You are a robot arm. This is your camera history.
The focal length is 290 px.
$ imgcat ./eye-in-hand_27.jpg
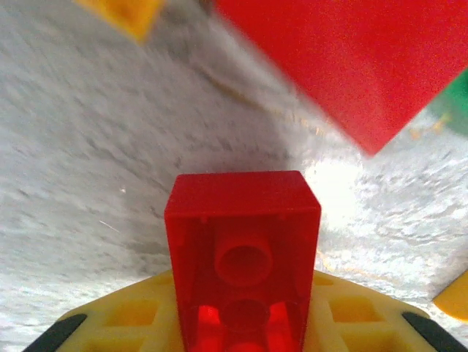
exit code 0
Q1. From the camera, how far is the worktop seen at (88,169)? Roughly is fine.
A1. 3 inches

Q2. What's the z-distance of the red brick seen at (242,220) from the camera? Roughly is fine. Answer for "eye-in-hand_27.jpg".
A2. 2 inches

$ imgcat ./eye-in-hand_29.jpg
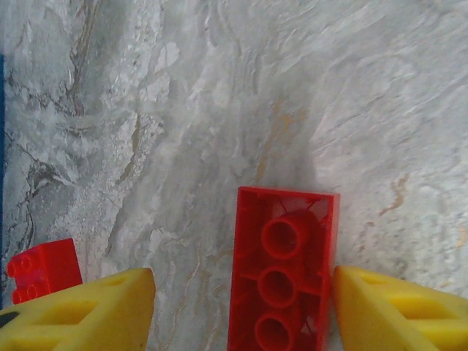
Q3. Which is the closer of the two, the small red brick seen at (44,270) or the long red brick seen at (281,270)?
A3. The long red brick

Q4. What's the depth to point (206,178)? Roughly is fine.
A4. 5 inches

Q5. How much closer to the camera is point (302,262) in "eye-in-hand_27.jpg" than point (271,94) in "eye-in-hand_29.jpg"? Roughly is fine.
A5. 2 inches

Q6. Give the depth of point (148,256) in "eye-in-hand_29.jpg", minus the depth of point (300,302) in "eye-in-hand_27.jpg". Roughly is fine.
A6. 3 inches

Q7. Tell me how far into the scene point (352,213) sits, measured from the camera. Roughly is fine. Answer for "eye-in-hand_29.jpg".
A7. 4 inches

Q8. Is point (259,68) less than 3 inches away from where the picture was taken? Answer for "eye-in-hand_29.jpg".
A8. No

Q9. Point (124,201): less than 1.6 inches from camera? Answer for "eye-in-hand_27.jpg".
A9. No

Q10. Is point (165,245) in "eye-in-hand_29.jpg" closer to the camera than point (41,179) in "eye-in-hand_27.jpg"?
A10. No

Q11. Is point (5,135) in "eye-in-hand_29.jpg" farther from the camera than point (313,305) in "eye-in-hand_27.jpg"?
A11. Yes

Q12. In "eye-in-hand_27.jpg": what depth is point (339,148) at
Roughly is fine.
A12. 3 inches

